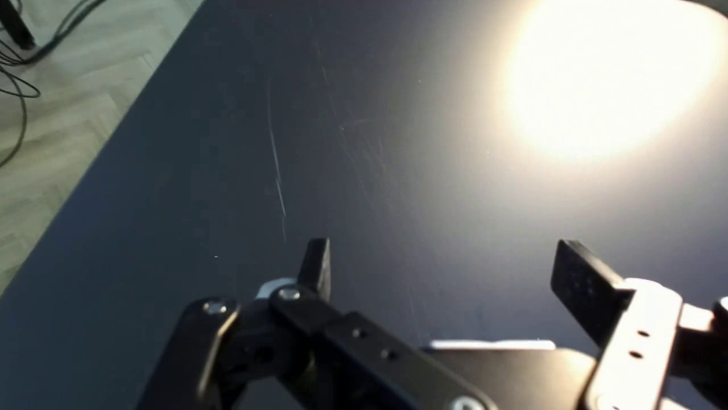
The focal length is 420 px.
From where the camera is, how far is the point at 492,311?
0.338 metres

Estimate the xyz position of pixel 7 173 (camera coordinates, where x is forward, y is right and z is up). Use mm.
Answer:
(1179, -1012, 95)

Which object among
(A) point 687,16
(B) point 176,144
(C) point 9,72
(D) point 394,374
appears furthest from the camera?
(C) point 9,72

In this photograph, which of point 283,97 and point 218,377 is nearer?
point 218,377

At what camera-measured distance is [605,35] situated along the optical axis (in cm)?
55.4

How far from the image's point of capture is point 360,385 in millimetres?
83

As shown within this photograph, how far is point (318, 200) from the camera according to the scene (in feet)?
1.215

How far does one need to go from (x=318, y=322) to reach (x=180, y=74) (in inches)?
15.93

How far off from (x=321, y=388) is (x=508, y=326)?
271 millimetres

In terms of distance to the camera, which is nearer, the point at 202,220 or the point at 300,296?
the point at 300,296

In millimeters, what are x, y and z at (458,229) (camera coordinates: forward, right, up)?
(373, 83, -19)

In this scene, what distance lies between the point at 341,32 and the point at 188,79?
0.181m

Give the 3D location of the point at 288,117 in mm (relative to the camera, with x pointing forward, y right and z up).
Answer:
(414, -77, 90)

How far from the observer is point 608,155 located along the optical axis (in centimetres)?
44.1

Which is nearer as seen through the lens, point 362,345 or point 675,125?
point 362,345

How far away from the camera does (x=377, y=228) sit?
1.190 ft

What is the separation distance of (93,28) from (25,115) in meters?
0.442

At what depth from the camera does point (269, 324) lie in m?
0.111

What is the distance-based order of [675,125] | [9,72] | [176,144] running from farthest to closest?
[9,72]
[675,125]
[176,144]

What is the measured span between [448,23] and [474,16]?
0.043 metres

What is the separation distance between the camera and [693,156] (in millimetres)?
454

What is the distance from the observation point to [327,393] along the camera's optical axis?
9.9 cm

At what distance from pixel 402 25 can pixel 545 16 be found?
20.3 centimetres
